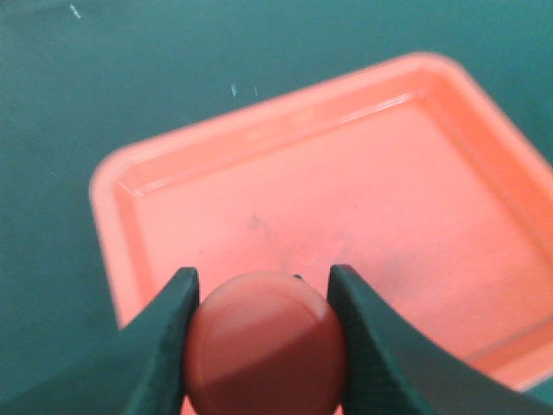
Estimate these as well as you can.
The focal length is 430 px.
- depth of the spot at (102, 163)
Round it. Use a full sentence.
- The z-distance from the camera to the spot at (102, 163) is 0.38 m.
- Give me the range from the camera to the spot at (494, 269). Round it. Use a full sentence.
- By my estimate, the spot at (494, 269) is 0.32 m from the camera.
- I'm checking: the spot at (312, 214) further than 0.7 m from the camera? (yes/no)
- No.
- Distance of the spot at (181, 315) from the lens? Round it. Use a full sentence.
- The distance between the lens and the spot at (181, 315) is 0.09 m.
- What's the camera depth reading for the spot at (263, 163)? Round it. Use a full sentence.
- From the viewpoint of this photo, the spot at (263, 163) is 0.37 m away.
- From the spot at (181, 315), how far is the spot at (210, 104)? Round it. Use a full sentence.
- Measured in 3D, the distance from the spot at (181, 315) to the spot at (210, 104) is 0.34 m.
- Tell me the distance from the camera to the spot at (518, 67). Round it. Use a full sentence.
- The distance from the camera to the spot at (518, 67) is 0.43 m.
